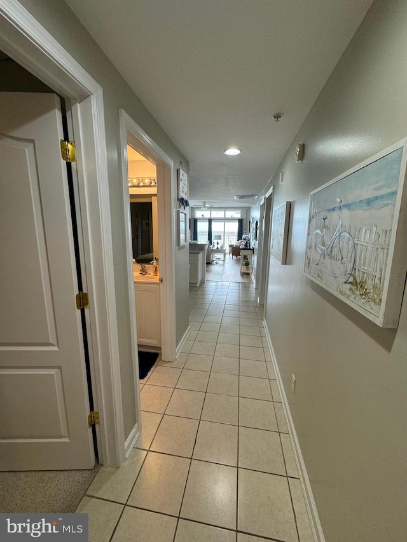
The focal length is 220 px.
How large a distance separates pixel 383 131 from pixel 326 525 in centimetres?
168

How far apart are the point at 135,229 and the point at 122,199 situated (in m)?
1.63

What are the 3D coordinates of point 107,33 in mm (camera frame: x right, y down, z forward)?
(-435, -1070, 978)

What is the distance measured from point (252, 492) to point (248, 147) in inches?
113

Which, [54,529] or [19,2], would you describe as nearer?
[19,2]

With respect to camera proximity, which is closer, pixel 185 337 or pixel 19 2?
pixel 19 2

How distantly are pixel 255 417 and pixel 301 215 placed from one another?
169 centimetres

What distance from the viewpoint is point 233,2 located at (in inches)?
32.7

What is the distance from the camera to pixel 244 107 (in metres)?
1.55

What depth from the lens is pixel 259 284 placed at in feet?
16.4

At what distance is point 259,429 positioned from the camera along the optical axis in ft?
5.56

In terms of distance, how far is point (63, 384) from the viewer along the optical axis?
4.09 ft

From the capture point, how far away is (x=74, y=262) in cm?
113

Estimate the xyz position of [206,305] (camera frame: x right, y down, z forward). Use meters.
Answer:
(0.06, 0.70, 4.43)

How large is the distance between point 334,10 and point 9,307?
199cm

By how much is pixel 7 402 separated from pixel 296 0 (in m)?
2.36

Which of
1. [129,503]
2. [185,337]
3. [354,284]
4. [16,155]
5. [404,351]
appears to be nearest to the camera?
[404,351]

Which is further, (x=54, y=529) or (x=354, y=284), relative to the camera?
(x=54, y=529)

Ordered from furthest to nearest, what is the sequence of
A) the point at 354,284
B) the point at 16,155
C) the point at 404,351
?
the point at 16,155 → the point at 354,284 → the point at 404,351

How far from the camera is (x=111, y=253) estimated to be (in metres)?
1.20

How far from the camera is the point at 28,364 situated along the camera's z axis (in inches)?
47.3

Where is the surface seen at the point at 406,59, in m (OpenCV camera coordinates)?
(0.62, -0.64, 0.66)

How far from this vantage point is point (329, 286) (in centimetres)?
105
